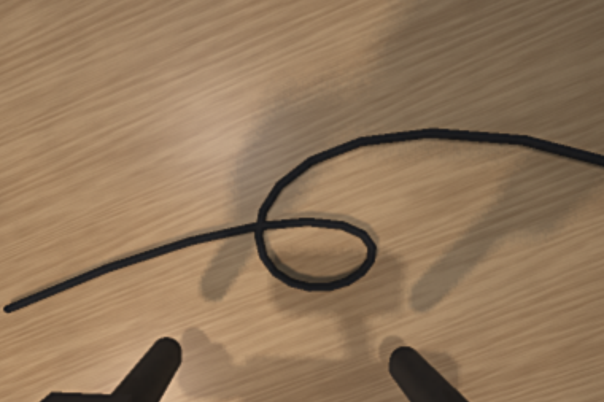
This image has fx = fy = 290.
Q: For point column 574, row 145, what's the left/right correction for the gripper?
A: 145 mm right to line up with point column 574, row 145.
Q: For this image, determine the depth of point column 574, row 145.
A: Point column 574, row 145 sits about 142 mm away.
